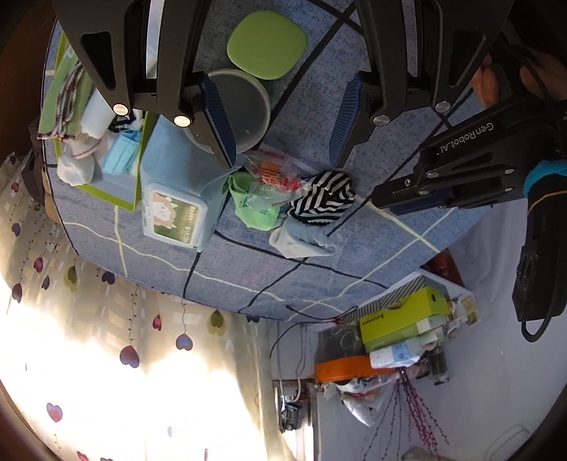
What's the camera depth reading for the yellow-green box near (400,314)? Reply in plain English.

By my estimate, the yellow-green box near (400,314) is 53.2 cm from the camera.

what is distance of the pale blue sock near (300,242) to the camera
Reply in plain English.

The pale blue sock near (300,242) has a depth from the camera of 27.1 cm.

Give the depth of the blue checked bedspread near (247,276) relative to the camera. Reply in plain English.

In this image, the depth of the blue checked bedspread near (247,276) is roughly 42.2 cm.

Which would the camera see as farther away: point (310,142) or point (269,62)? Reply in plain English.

Depth comparison of point (310,142) and point (269,62): the farther is point (310,142).

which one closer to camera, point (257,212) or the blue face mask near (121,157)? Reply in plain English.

Depth-wise, of point (257,212) and the blue face mask near (121,157), the nearer is the blue face mask near (121,157).

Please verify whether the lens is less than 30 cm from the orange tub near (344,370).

no

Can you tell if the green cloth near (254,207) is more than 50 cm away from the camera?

no

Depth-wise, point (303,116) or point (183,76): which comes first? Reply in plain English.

Between point (303,116) and point (183,76), the lens is nearest to point (183,76).

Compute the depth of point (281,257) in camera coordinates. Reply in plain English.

Seen from the camera, point (281,257) lies at a depth of 37.0 cm.

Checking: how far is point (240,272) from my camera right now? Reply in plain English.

The depth at point (240,272) is 41.2 cm.

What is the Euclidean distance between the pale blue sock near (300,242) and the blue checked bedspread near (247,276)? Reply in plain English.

Between the pale blue sock near (300,242) and the blue checked bedspread near (247,276), the distance is 19.7 cm.

